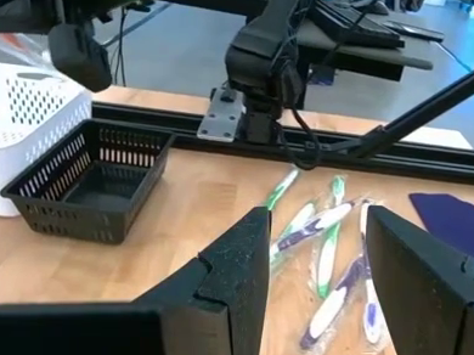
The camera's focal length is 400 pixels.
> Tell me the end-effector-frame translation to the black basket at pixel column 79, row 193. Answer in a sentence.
It's 228 mm left, 134 mm down and 287 mm forward in the gripper's frame.
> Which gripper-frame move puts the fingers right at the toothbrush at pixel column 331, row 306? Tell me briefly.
It's 33 mm right, 182 mm down and 171 mm forward.
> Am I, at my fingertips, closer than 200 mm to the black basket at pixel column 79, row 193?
No.
